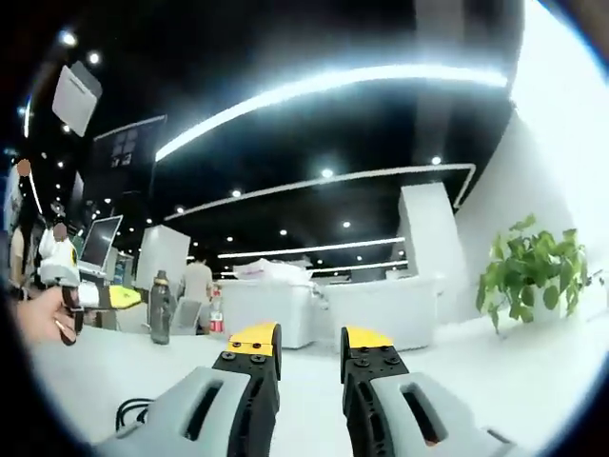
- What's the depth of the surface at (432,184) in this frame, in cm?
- ~281.6 centimetres
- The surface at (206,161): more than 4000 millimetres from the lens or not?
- no
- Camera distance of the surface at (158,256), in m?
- ~3.572 metres
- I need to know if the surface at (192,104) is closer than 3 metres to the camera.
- yes
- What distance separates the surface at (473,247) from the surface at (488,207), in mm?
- ~915 millimetres
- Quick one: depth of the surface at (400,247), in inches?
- ~210.8 inches
